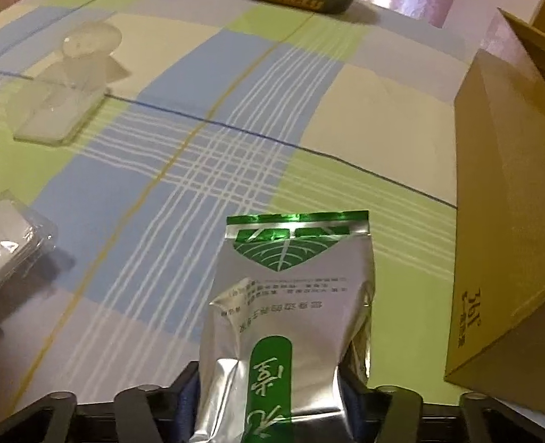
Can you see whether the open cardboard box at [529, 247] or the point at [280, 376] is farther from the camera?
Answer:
The open cardboard box at [529, 247].
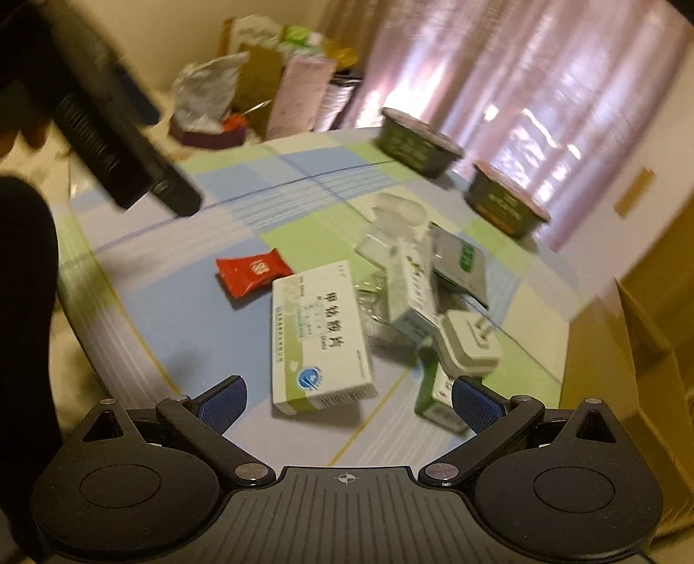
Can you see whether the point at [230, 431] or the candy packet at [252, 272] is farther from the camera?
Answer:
The candy packet at [252, 272].
